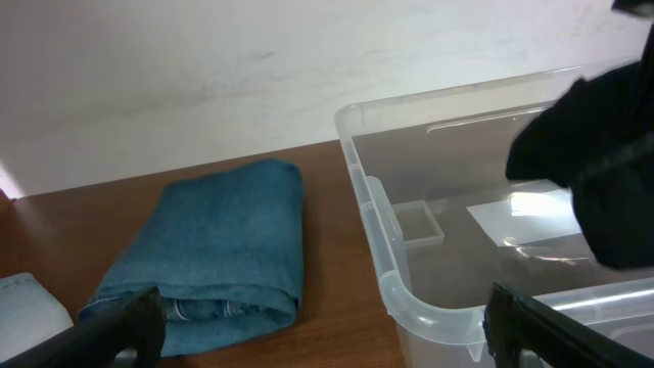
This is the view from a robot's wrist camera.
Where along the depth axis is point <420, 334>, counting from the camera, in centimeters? 13.2
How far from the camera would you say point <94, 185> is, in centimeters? 63.1
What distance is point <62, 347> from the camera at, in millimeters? 61
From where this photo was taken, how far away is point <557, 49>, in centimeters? 58.1
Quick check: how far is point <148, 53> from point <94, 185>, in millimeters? 282
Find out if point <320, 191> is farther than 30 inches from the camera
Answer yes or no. No
